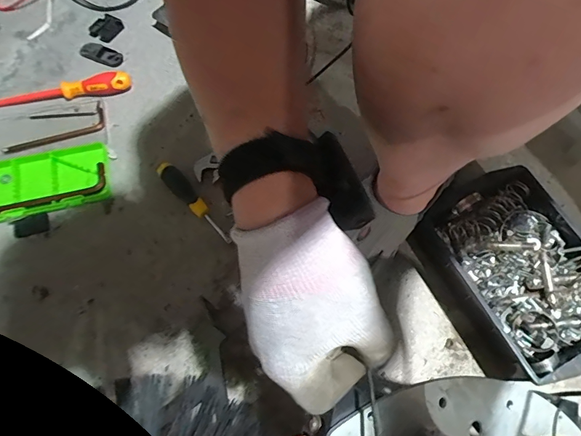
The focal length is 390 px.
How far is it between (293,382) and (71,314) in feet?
1.467

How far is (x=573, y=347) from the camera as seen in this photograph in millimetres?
473

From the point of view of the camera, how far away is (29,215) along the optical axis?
587mm

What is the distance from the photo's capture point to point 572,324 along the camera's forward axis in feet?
1.554

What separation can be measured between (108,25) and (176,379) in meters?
0.631

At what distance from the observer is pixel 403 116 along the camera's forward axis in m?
0.246

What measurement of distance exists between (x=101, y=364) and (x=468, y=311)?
0.492 metres

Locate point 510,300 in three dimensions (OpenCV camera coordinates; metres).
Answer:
(0.280, 0.104, 0.488)

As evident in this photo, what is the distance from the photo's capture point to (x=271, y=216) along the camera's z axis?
211mm

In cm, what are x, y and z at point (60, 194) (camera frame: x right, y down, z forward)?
(-33.7, -3.5, 59.2)

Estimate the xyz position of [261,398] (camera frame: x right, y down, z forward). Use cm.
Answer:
(-3.5, 22.6, 49.7)

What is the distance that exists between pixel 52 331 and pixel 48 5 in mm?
595

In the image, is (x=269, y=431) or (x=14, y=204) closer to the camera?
(x=269, y=431)

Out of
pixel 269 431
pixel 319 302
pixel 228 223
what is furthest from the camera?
pixel 228 223

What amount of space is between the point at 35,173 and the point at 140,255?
21.5cm

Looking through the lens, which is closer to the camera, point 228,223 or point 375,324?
point 375,324

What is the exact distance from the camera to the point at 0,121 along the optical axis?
65.1cm

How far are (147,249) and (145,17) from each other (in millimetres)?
466

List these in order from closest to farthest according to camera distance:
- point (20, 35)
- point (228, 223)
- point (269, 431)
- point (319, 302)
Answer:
point (319, 302) → point (269, 431) → point (228, 223) → point (20, 35)

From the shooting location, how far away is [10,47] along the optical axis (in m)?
0.682

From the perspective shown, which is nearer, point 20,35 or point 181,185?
point 181,185

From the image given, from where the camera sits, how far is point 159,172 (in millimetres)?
598

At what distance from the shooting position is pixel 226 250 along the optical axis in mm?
569
